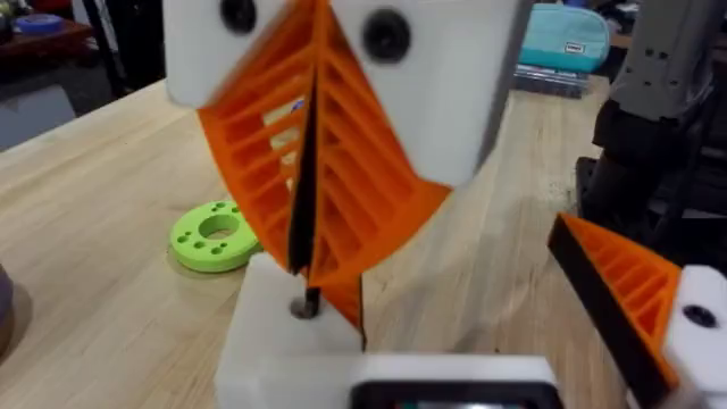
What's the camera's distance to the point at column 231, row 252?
I'd say 0.375 meters.
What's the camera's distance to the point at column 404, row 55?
I'd say 0.098 meters.
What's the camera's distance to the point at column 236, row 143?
I'd say 0.138 meters.
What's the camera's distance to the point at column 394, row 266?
I'd say 0.394 meters.
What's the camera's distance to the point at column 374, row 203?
I'd say 0.125 meters.
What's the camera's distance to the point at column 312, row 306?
I'd say 0.128 meters.
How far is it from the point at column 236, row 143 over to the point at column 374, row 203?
The distance is about 0.051 meters.
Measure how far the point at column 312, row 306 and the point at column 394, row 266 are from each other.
My estimate is 0.271 meters.
